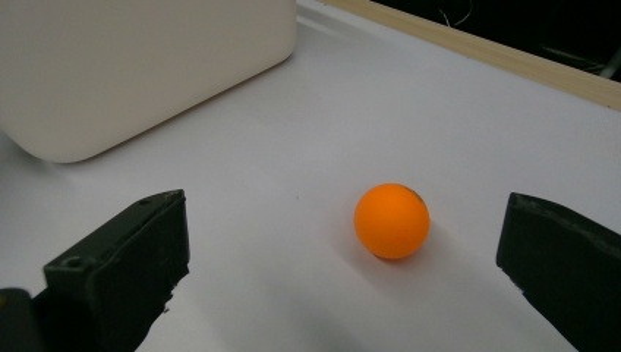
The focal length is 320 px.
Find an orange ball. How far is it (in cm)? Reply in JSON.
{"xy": [391, 216], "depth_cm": 15.9}
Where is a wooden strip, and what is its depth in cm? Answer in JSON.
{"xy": [555, 75], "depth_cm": 33.0}
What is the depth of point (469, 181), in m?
0.21
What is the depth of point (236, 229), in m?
0.20
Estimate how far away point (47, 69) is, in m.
0.18
